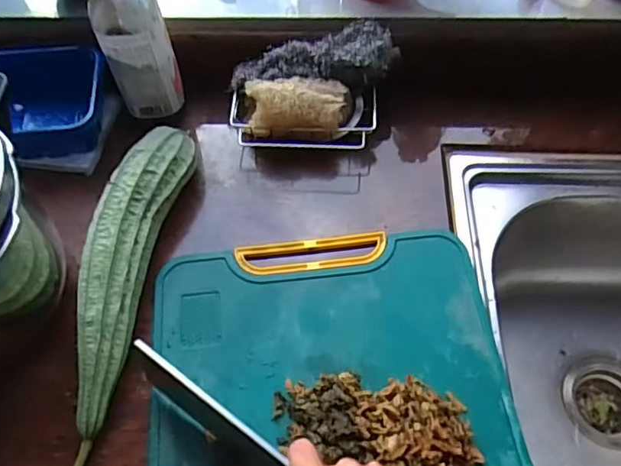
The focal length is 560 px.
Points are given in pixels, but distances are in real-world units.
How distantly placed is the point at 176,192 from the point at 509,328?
45.9 cm

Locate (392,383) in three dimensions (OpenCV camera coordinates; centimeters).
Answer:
(6.8, 12.5, 46.4)

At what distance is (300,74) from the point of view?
0.573 meters

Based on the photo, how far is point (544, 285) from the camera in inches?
29.40

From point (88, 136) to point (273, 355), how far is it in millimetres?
335

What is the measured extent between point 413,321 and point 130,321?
24.7 centimetres

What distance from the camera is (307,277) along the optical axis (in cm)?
52.2

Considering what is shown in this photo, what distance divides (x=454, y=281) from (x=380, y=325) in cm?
8.5

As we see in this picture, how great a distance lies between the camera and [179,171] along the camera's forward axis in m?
0.548

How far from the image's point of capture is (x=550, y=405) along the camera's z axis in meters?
0.669

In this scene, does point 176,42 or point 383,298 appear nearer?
point 383,298

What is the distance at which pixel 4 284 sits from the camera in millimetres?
457

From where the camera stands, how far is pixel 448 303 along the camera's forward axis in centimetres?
50.8

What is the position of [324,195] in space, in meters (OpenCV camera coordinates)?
(0.014, -0.038, 0.580)

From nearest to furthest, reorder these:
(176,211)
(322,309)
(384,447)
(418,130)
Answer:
1. (384,447)
2. (322,309)
3. (176,211)
4. (418,130)

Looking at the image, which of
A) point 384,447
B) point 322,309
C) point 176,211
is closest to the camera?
point 384,447

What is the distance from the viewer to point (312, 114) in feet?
1.852

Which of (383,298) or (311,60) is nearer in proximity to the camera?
(383,298)

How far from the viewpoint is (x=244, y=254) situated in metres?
0.537

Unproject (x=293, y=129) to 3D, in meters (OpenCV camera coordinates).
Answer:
(-0.017, -0.107, 0.577)

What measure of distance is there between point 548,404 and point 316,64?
479 mm

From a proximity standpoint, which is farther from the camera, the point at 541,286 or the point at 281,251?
the point at 541,286

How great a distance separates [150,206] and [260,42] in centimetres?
23.2
